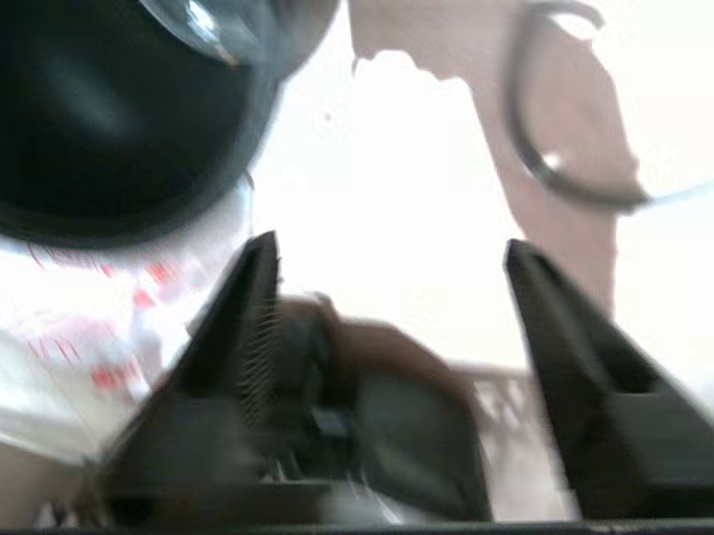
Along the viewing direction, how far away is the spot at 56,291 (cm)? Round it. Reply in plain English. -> The spot at 56,291 sits 54 cm from the camera.
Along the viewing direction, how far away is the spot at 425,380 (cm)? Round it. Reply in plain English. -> The spot at 425,380 sits 69 cm from the camera.
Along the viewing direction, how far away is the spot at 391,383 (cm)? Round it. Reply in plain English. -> The spot at 391,383 sits 60 cm from the camera.
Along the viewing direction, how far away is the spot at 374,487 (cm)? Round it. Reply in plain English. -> The spot at 374,487 sits 43 cm from the camera.
